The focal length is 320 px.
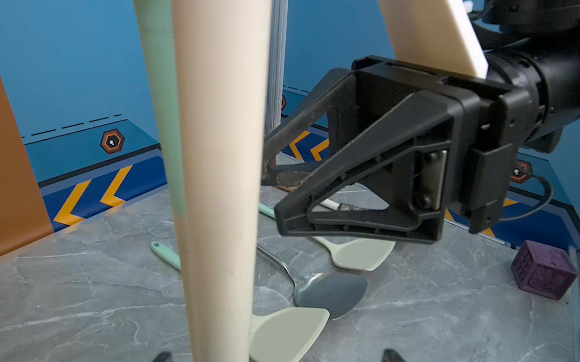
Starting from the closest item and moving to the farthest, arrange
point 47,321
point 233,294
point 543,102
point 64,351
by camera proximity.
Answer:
point 233,294 → point 543,102 → point 64,351 → point 47,321

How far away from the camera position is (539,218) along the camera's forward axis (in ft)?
2.143

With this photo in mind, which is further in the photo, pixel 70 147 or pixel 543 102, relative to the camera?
pixel 70 147

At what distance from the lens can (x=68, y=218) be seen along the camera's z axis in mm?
571

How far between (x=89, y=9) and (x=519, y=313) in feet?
2.601

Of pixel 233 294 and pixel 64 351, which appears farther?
pixel 64 351

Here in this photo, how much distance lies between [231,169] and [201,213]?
1.4 cm

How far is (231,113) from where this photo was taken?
0.065 meters

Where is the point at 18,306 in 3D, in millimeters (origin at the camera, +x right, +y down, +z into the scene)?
(-362, 157, 402)

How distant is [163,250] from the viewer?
500 mm

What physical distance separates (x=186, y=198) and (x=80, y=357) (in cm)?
40.4

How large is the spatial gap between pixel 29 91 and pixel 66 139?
3.42 inches

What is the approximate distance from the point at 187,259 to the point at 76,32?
568 mm

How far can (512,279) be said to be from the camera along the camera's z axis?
531 mm

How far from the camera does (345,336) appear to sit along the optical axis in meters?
0.414

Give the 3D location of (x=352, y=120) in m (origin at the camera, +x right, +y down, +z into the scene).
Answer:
(0.036, -0.033, 0.187)

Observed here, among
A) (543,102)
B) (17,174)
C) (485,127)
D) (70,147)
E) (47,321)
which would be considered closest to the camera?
(485,127)

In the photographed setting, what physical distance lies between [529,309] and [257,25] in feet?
1.946

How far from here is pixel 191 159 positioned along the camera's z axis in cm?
7.0

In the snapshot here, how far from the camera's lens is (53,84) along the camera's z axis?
0.488 metres

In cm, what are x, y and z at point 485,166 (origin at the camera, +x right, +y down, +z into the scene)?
(8.3, -0.6, 13.8)

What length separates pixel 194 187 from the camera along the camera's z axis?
73 mm

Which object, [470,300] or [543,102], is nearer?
[543,102]
